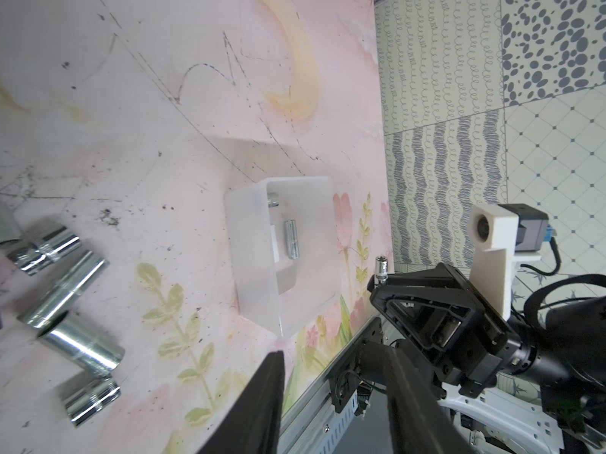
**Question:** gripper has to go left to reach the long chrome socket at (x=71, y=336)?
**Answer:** yes

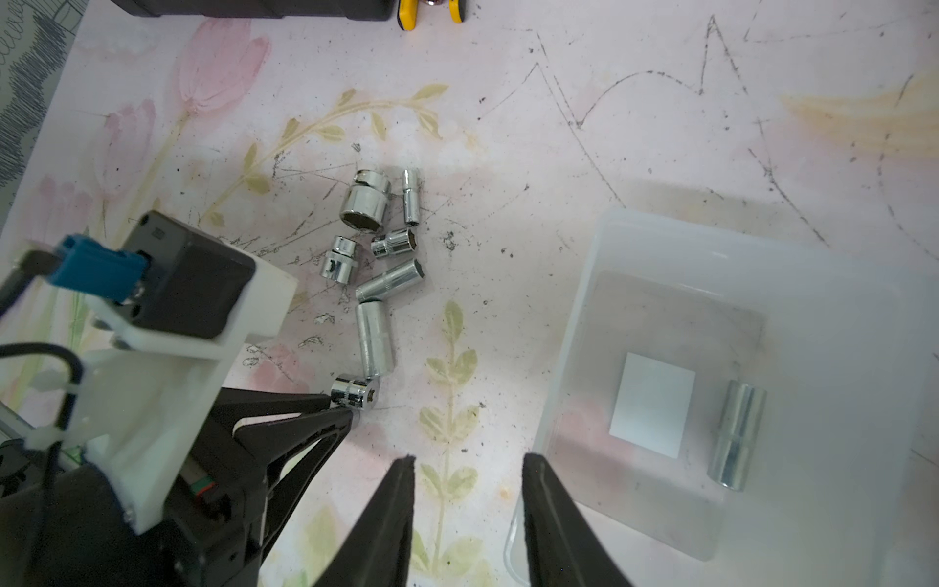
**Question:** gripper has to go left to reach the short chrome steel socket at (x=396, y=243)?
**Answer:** yes

